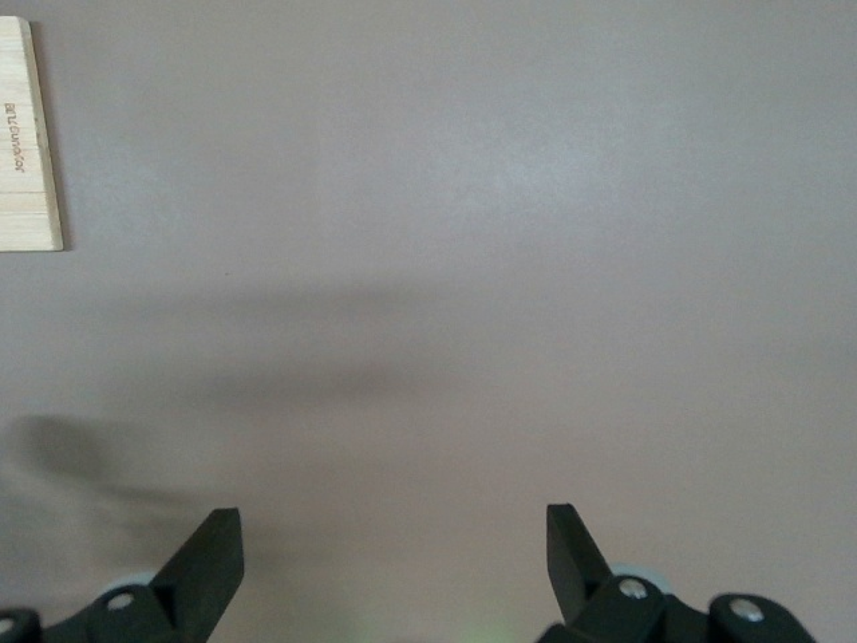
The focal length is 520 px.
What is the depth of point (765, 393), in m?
0.61
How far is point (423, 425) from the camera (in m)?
0.63
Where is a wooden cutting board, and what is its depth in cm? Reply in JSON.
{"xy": [28, 194], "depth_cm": 56.8}
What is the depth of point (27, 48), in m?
0.54
